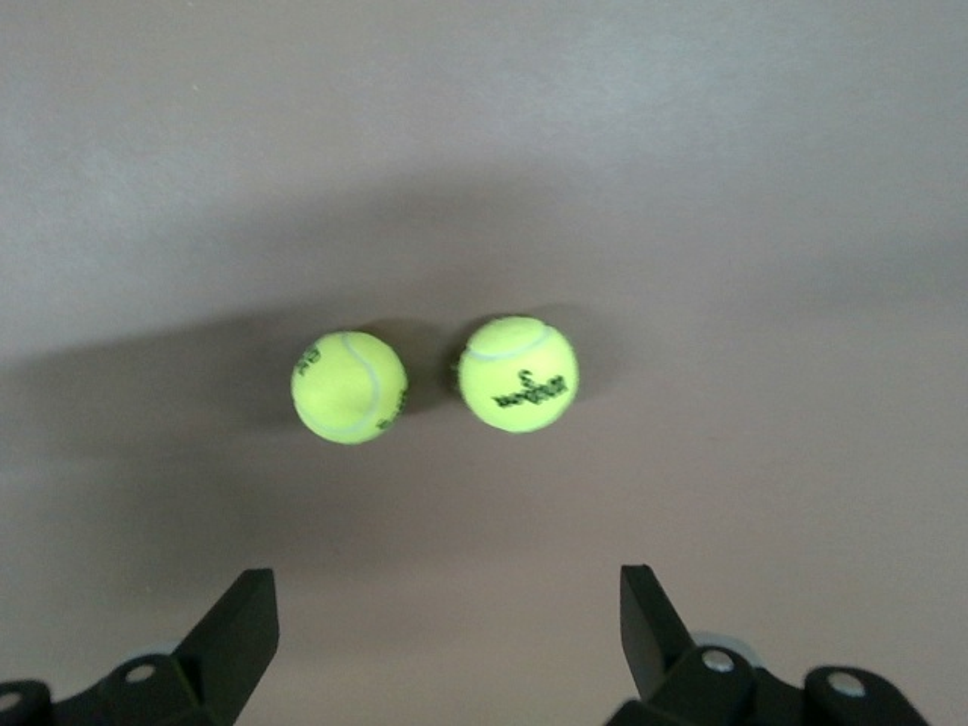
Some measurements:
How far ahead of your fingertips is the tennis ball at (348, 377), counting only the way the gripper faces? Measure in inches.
6.7 inches
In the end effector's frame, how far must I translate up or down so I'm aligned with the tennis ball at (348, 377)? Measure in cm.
up: 3.4 centimeters
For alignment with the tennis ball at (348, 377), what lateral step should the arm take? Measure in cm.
left: 6.5 centimeters
